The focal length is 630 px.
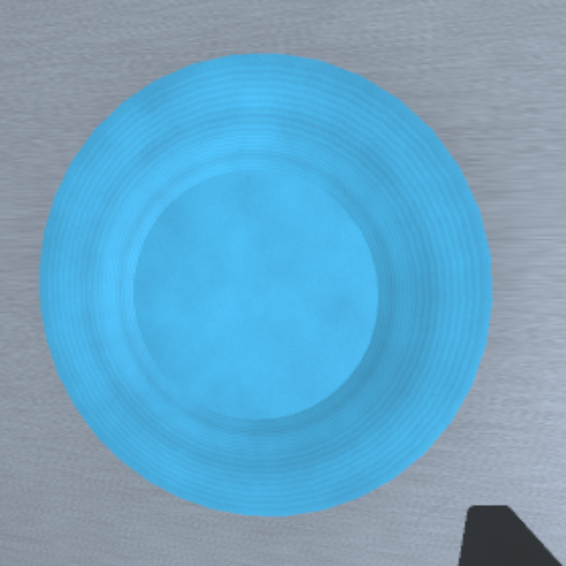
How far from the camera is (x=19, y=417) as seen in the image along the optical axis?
0.969ft

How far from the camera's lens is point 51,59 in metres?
0.275

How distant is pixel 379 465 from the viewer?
251 millimetres

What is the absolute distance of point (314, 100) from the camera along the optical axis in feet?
0.801

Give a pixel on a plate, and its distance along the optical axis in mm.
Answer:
(265, 284), 263 mm

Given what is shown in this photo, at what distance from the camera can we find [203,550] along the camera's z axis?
11.20 inches

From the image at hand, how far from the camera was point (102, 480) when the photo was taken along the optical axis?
29.0cm
